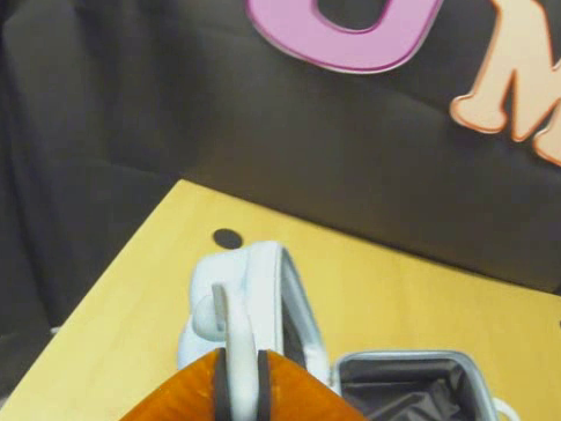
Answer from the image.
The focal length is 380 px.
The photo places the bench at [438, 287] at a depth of 0.663 m.
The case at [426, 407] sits 0.410 m from the camera.
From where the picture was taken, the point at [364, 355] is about 0.395 m away.
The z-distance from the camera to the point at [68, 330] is 0.365 m.
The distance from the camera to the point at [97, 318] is 0.396 m.
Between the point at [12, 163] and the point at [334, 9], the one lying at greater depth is the point at [12, 163].
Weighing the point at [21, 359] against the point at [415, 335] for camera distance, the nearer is the point at [415, 335].
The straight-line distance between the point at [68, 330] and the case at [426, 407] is 0.473 m.
